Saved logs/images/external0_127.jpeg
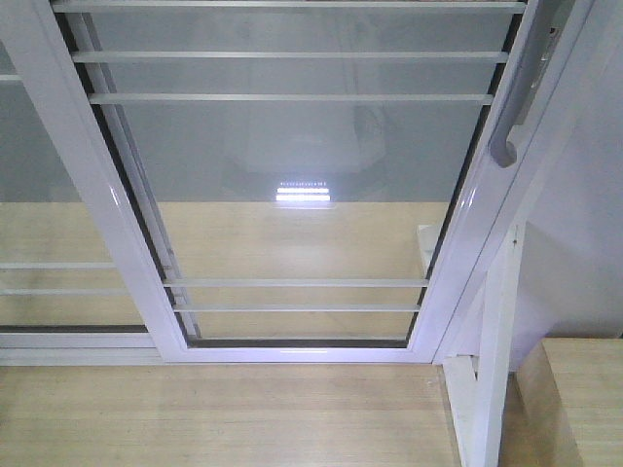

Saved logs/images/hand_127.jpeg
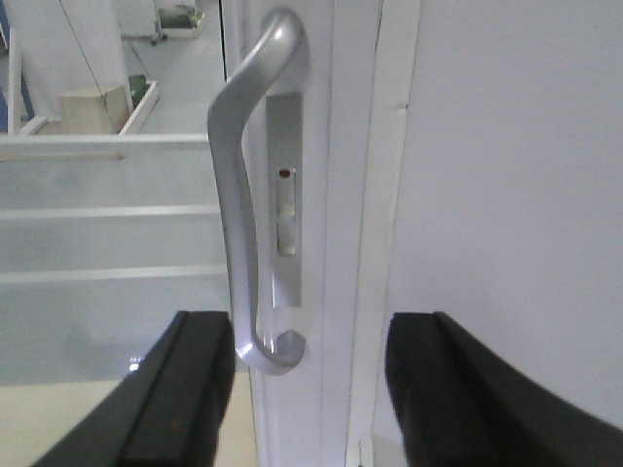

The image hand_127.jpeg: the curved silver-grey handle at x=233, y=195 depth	32.9 cm
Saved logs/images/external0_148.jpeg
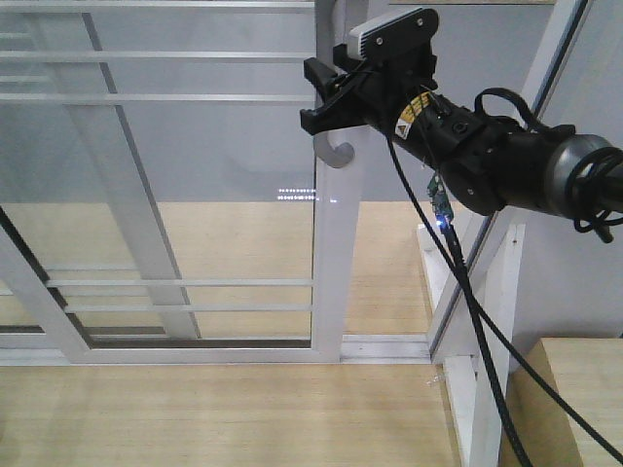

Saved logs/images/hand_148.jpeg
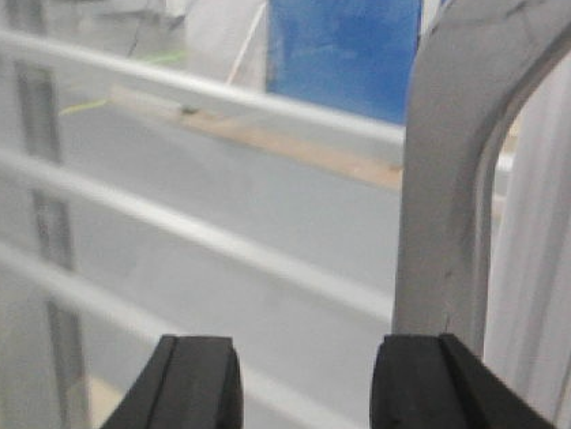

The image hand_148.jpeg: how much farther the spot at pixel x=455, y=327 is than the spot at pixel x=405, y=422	11.7 cm
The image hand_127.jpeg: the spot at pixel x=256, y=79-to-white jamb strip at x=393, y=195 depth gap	10.4 cm
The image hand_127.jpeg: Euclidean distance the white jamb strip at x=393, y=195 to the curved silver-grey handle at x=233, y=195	15.0 cm
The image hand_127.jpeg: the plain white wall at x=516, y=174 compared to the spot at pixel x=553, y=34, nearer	the spot at pixel x=553, y=34
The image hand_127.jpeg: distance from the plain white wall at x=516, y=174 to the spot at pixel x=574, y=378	28.3 cm
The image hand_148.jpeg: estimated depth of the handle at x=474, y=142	20.5 cm
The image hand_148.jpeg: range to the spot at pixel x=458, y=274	20.9 cm
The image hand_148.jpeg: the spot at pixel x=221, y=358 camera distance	10.4 cm
